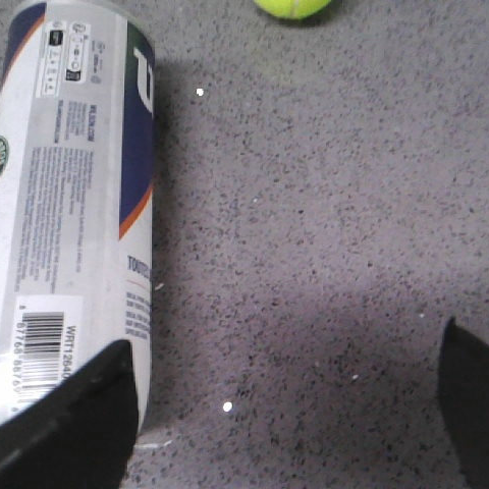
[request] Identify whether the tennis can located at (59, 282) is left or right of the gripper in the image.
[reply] Left
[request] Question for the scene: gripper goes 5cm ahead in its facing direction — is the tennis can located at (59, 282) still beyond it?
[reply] Yes
